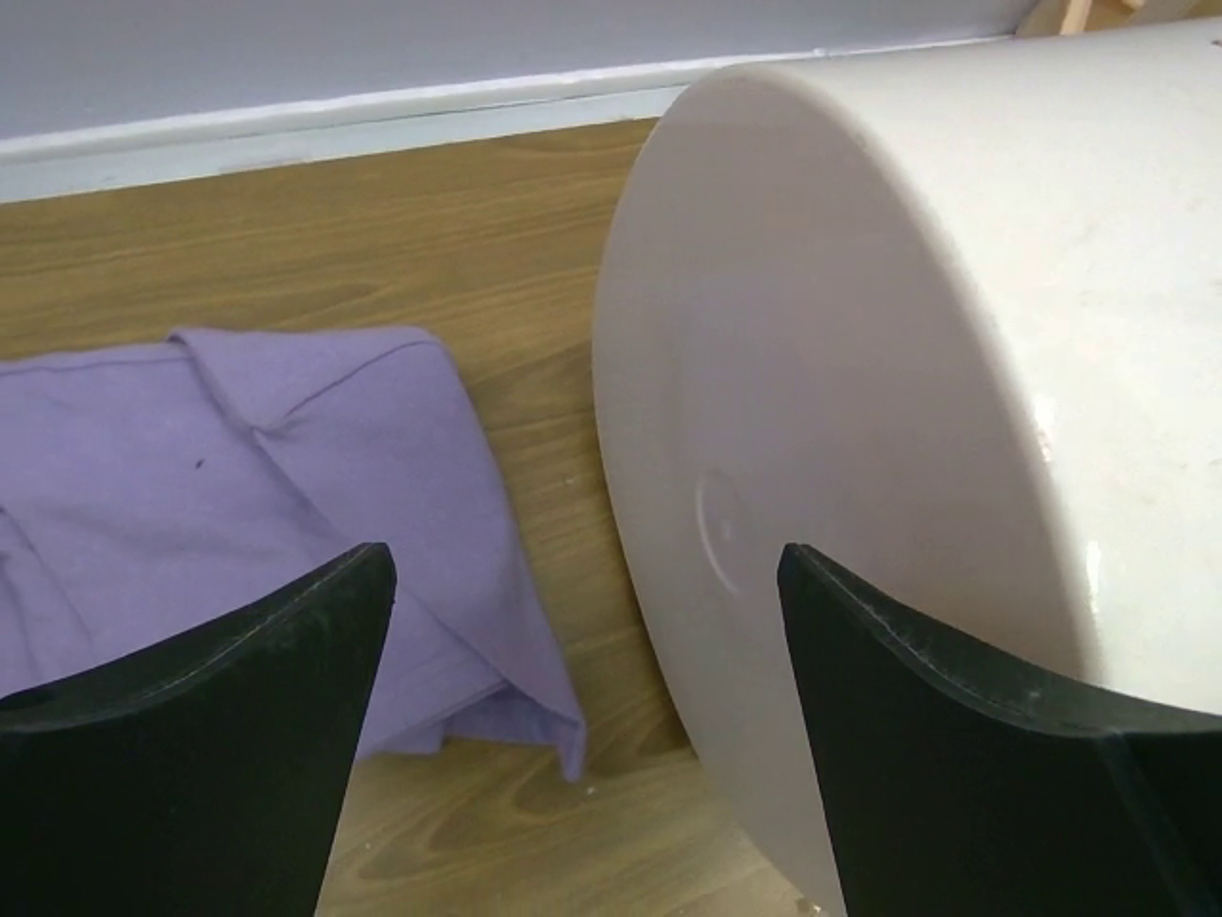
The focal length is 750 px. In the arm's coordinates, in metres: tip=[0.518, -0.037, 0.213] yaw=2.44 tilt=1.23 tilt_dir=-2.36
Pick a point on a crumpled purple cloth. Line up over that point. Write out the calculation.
Crumpled purple cloth: at (231, 497)
Spot straight below the gripper: (506, 643)
Error right in the picture: about -0.104 m
Error up in the picture: about 0.051 m
Picture right, in the arm's axes = (cos(yaw), sin(yaw)) = (cos(2.44), sin(2.44)) = (-0.764, 0.645)
Picture up, in the arm's axes = (-sin(yaw), cos(yaw)) = (-0.645, -0.764)
Move = error right * picture right + error up * picture up = -0.104 * (-0.764, 0.645) + 0.051 * (-0.645, -0.764) = (0.047, -0.106) m
Goal = tip + move = (0.518, -0.037) + (0.047, -0.106) = (0.565, -0.143) m
Length of the move = sqrt(0.047^2 + (-0.106)^2) = 0.116 m
Lined up before moving (within 0.02 m)? 0.116 >= 0.02, so no
